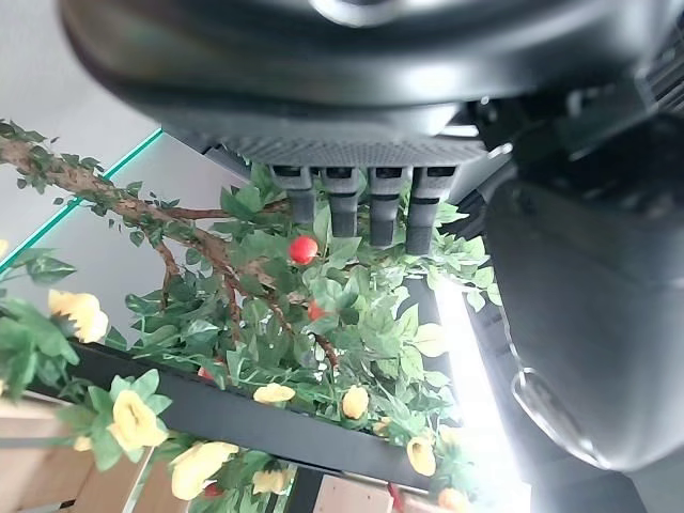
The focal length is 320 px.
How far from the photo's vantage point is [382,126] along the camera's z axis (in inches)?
2.37

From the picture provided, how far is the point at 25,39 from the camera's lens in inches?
41.73

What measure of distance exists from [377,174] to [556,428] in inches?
3.88

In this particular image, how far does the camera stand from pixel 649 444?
74 mm

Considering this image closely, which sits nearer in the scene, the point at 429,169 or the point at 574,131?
the point at 574,131

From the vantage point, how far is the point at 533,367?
82 millimetres

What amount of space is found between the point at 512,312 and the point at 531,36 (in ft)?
0.189

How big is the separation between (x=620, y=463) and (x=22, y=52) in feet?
5.716

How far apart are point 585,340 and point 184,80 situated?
0.277ft

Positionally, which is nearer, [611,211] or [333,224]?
[611,211]

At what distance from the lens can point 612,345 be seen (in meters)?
0.062

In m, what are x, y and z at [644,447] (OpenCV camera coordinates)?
(0.067, 0.042, 0.075)

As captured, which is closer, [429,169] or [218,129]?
[218,129]

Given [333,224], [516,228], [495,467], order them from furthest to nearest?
[495,467] → [333,224] → [516,228]

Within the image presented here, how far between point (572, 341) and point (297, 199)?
0.119 m

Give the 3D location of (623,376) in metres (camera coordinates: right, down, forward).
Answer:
(0.053, 0.022, 0.065)

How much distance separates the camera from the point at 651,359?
6.1 cm

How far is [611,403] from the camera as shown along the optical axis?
2.77 inches

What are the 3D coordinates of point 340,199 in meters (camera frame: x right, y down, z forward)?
(-0.008, -0.032, 0.158)

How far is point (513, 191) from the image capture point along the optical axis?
0.207ft

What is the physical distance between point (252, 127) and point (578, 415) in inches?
3.79

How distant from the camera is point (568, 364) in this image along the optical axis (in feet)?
0.235

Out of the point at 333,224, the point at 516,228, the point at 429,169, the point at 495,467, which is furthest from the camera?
the point at 495,467
